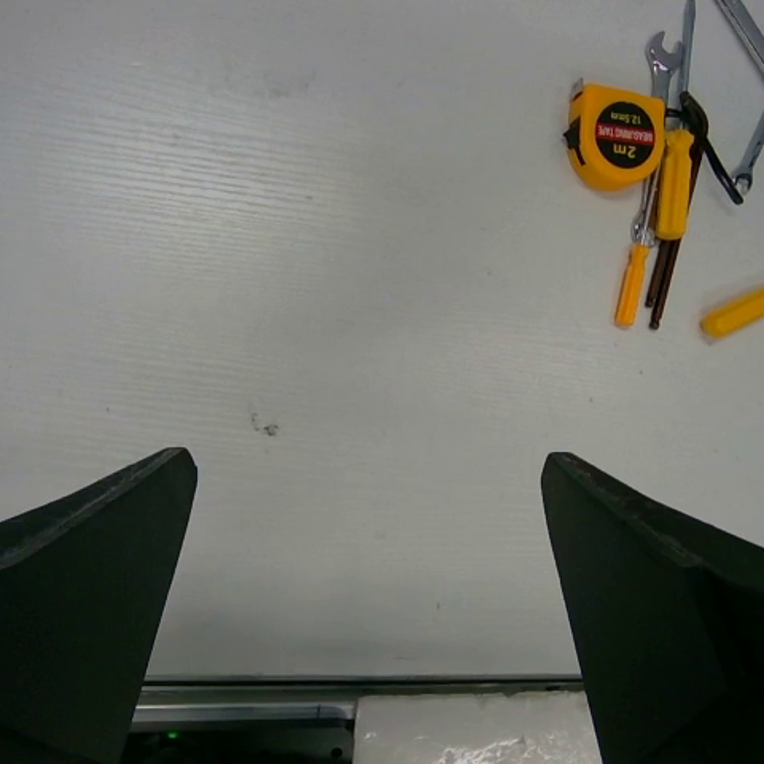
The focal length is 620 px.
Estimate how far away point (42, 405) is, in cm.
31.6
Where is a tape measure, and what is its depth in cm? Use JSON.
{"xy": [613, 136], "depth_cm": 36.1}
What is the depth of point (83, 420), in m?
0.320
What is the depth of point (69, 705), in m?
0.094
